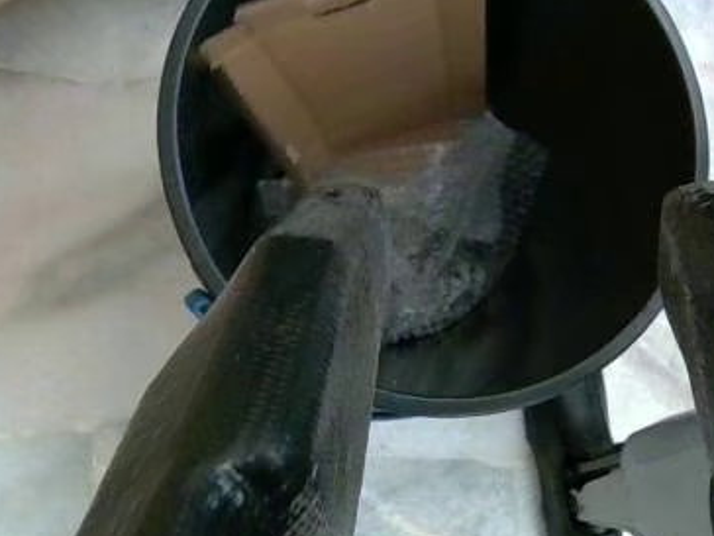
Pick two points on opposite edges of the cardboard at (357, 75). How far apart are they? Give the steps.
Physical size ≈ 16.0 cm
Endpoints: (246, 111), (484, 35)
Size in the image = √((484 − 246)² + (111 − 35)²) = 250 px
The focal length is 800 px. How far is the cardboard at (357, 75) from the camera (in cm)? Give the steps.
Distance = focal length × physical size ÷ size in the image = 800 × 16.0 ÷ 250 = 51.2 cm
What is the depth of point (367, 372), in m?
0.083
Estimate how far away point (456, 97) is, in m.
0.589
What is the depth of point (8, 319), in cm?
59.1
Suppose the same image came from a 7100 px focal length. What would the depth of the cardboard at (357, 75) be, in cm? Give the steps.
Distance = focal length × physical size ÷ size in the image = 7100 × 16.0 ÷ 250 = 454.4 cm
